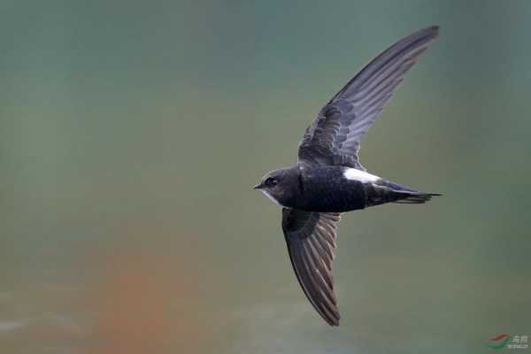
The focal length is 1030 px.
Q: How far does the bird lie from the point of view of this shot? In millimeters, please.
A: 819 millimetres.
